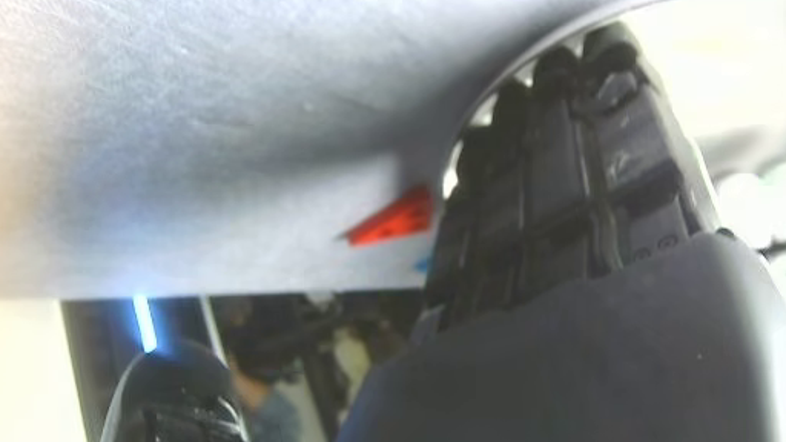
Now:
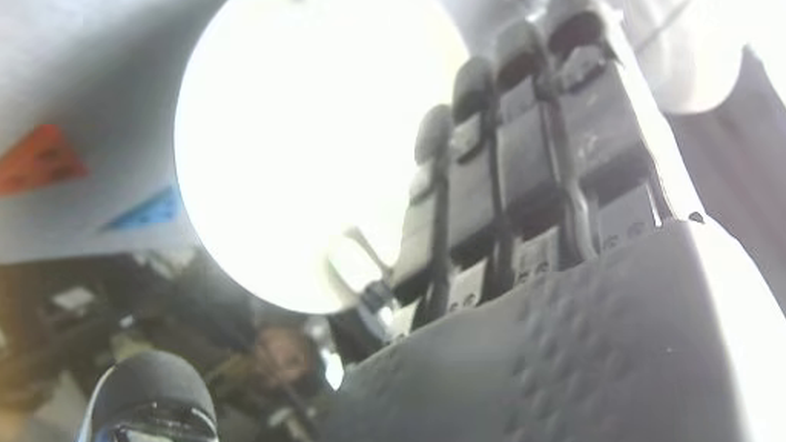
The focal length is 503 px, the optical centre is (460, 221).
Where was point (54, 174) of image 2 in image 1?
[409, 228]
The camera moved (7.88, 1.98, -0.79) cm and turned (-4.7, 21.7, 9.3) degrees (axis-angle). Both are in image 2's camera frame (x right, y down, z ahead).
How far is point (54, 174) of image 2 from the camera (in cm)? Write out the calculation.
Same point in image 1: (409, 228)
Lens distortion: small
Without the rotation = (409, 228) rotated by (4.7, -21.7, -9.3) degrees = (197, 211)
Disparity in x = 197 - 54 = 143 px
Pixels from centre = 197 - 460 = -263 px
Depth = (focal length × move right - pixels from centre × move ahead) / disparity = (503 × 7.88 - (-263) × (-0.79)) / 143 = (3963.64 - 207.77) / 143 = 3755.87 / 143 = 26.3 cm
